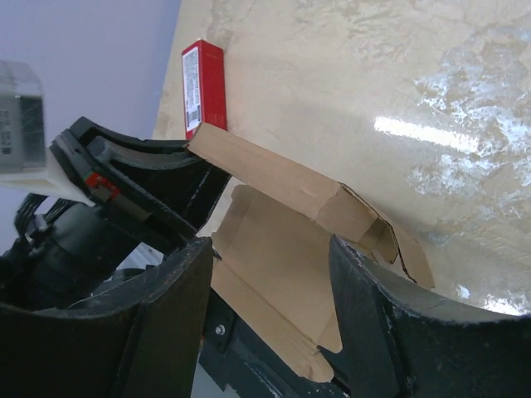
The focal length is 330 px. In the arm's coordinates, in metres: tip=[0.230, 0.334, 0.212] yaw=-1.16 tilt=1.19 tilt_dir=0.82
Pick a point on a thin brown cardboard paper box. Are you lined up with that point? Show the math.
Thin brown cardboard paper box: at (271, 238)
Spot straight below the gripper: (423, 246)
Gap right in the image ≈ -0.094 m
Gap up in the image ≈ 0.007 m
Image right, in the arm's axes = (cos(yaw), sin(yaw)) = (cos(-1.16), sin(-1.16)) = (0.399, -0.917)
Image up, in the arm's axes = (-sin(yaw), cos(yaw)) = (0.917, 0.399)
Move = gap right * image right + gap up * image up = -0.094 * (0.399, -0.917) + 0.007 * (0.917, 0.399) = (-0.031, 0.089) m
New position = tip + move = (0.230, 0.334) + (-0.031, 0.089) = (0.199, 0.423) m
Length of the move = sqrt((-0.031)^2 + 0.089^2) = 0.094 m
Lined up (within 0.02 m)? 0.094 >= 0.02, so no
